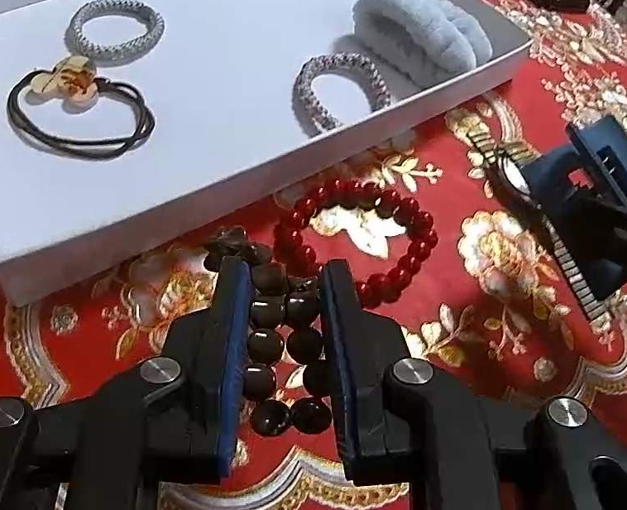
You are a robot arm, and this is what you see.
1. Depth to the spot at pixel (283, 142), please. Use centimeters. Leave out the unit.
23.9
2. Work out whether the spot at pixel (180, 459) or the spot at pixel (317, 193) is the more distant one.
spot at pixel (317, 193)
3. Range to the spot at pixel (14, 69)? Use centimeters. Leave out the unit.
22.7
